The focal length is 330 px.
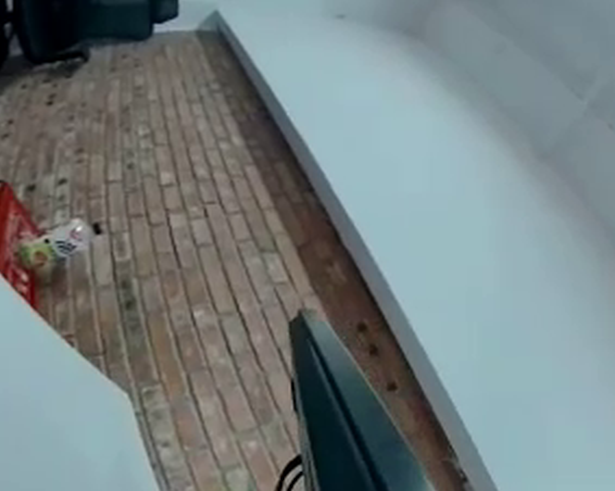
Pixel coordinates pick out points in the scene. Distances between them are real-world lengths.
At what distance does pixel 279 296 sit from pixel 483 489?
2.482 ft

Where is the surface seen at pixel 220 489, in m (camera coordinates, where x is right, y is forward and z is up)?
(-0.217, 0.588, -0.514)

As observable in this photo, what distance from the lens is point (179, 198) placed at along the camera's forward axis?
1.16 meters

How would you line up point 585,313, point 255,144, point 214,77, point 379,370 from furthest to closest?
point 214,77 → point 255,144 → point 585,313 → point 379,370

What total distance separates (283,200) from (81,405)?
958mm

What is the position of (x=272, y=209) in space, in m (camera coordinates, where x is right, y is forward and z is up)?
(-0.121, 1.202, 0.126)

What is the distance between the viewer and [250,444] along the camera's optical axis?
0.67 m

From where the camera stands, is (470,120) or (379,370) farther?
(470,120)

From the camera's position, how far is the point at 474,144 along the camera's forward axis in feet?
5.37

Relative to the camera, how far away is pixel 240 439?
673 mm

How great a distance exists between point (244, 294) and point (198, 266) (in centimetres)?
16.5

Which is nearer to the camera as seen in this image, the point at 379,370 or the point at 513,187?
the point at 379,370

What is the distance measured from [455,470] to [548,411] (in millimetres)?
326

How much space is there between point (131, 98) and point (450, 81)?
2005mm

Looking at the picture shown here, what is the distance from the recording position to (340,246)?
1.14 m

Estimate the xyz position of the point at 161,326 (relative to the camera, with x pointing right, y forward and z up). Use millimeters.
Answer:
(-387, 836, -195)

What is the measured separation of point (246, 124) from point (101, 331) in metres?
1.08

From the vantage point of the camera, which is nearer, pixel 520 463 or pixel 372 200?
pixel 520 463

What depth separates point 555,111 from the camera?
1.79 m

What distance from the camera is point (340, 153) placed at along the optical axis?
1.32 metres

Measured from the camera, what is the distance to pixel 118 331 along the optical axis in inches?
31.83

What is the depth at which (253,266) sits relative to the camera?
1019 mm

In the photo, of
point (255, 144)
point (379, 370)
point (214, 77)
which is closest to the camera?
point (379, 370)
